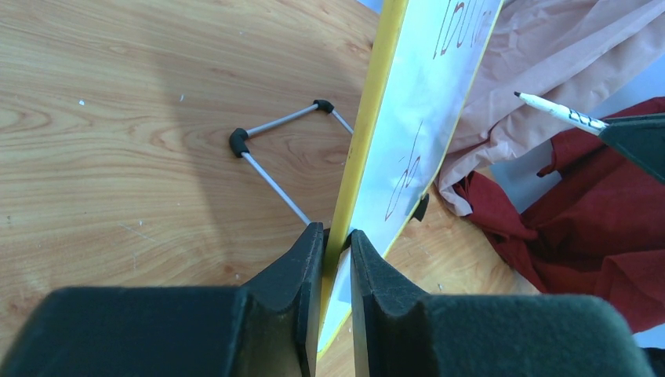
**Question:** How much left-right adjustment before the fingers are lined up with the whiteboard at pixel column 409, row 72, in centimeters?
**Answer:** right 2.6

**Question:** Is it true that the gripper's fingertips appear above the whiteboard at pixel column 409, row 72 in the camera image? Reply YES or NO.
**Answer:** NO

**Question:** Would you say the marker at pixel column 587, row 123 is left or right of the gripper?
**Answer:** right

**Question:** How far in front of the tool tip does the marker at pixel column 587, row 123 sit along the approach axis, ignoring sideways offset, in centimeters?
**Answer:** 12.2

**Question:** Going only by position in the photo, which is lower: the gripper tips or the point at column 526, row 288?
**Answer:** the point at column 526, row 288

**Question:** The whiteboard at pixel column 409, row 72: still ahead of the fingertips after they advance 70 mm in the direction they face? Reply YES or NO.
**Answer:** NO

